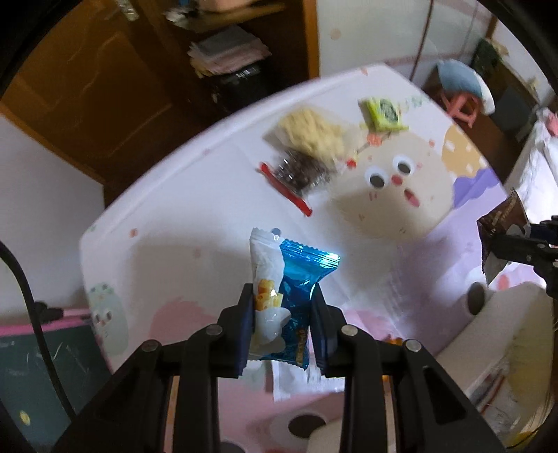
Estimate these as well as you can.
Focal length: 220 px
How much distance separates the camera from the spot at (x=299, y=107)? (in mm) Roughly 253 millimetres from the viewpoint.
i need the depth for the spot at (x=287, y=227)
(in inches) 8.4 inches from the camera.
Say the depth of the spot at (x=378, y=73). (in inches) 10.2 inches from the camera.
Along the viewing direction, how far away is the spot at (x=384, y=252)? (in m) Approximately 0.195 metres.
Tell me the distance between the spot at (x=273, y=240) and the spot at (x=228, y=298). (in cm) 11.8 centimetres or so.
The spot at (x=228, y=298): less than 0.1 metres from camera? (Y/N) N
